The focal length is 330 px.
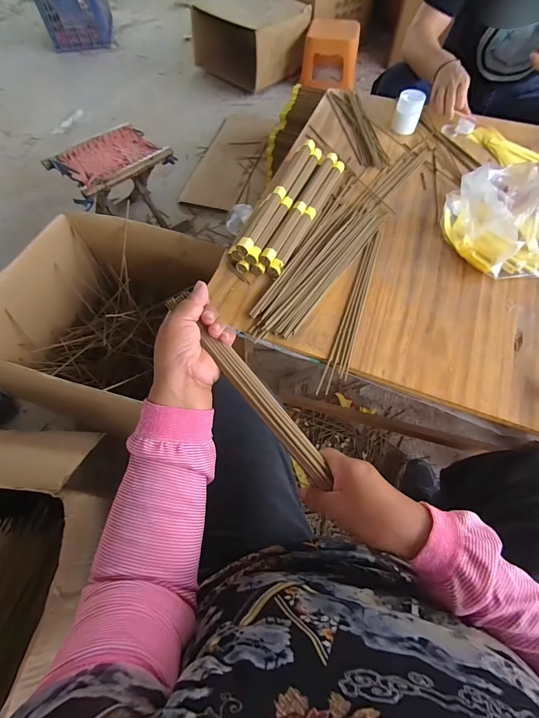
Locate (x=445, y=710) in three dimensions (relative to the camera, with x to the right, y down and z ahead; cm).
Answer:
(9.3, 18.6, 17.2)

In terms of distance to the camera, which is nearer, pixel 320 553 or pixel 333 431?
pixel 320 553

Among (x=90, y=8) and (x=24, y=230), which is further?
(x=90, y=8)

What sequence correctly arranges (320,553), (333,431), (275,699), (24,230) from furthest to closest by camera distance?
(24,230) → (333,431) → (320,553) → (275,699)

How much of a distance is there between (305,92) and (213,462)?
1429 mm

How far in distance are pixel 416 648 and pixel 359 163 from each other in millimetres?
782

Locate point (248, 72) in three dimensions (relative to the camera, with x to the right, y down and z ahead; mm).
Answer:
(-99, -1380, 1563)

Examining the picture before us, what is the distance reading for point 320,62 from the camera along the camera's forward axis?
5.177ft

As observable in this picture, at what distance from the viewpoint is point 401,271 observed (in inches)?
22.35

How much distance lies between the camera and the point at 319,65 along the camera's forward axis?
5.213 feet

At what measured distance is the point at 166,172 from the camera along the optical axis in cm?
135.1

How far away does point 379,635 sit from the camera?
215 mm

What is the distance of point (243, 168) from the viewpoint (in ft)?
4.457

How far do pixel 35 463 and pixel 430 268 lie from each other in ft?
2.302

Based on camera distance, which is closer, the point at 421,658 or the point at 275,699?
the point at 275,699

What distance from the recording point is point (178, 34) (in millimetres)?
1898

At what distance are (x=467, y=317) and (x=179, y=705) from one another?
1.853ft

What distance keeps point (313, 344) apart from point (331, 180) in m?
0.374

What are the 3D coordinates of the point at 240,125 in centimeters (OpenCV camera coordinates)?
(-13.4, -107.5, 149.6)

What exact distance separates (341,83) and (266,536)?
2018 millimetres

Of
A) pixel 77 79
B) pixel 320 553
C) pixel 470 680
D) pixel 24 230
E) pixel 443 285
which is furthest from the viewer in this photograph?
pixel 77 79

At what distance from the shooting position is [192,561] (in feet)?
0.995

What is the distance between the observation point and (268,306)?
523 millimetres
